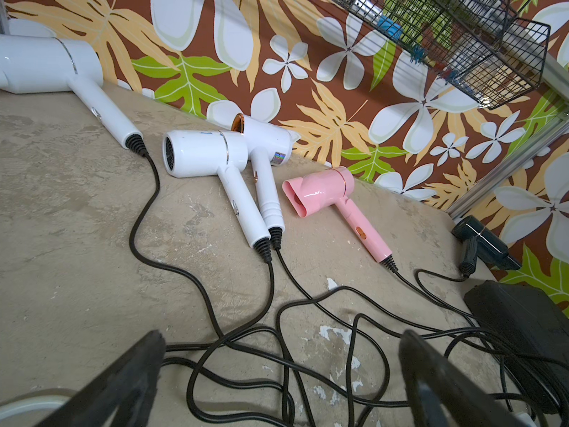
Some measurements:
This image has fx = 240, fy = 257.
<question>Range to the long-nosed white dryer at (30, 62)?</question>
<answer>32.2 cm.</answer>
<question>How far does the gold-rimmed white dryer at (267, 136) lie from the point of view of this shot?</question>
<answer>44.2 cm.</answer>
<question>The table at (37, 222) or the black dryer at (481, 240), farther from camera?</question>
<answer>The black dryer.</answer>
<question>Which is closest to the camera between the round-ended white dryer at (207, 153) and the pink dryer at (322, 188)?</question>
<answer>The round-ended white dryer.</answer>
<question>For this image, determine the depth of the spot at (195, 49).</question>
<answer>46.4 cm.</answer>
